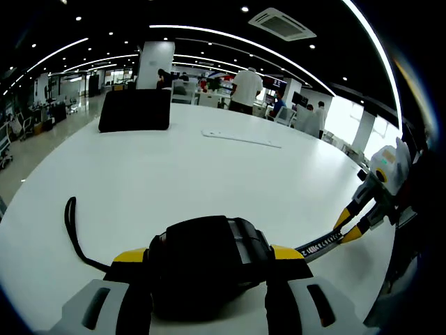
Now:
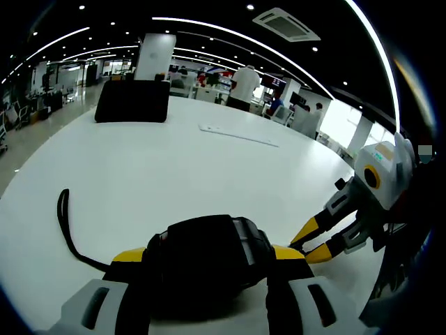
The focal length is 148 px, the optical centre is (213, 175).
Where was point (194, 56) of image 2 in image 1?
[194, 62]
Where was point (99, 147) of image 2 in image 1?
[104, 156]
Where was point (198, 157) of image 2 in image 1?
[202, 162]
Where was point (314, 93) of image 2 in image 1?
[315, 92]
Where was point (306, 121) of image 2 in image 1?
[309, 120]
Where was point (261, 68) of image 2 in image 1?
[261, 69]
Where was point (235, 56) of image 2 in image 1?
[235, 60]
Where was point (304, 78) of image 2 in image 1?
[304, 77]
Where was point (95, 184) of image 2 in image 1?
[101, 192]
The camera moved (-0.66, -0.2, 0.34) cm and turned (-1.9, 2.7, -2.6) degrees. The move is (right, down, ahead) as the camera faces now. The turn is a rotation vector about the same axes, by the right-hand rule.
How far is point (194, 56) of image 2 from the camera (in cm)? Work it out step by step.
Same point in image 1: (194, 62)
Lens distortion: too large to triangulate
Depth ≈ 472.5 cm
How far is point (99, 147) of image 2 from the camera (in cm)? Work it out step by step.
Same point in image 1: (104, 156)
Lens distortion: too large to triangulate
Depth ≈ 23.4 cm
